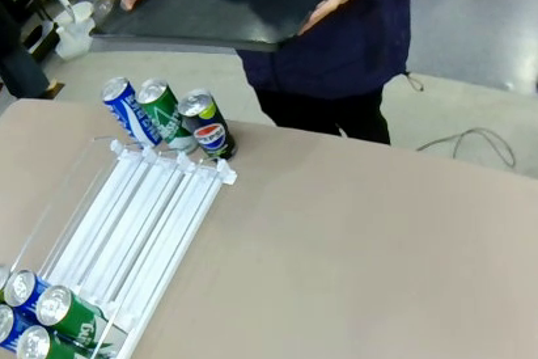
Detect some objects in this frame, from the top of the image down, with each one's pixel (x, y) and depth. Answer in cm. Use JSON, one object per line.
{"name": "white bucket", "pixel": [75, 42], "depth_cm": 263.9}
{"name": "blue soda can", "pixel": [118, 94], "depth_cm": 69.9}
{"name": "green soda can", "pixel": [156, 97], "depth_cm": 66.5}
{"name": "blue soda can", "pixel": [200, 114], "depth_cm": 64.4}
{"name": "blue soda can", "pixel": [22, 291], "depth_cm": 55.6}
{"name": "green soda can", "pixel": [83, 322], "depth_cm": 54.9}

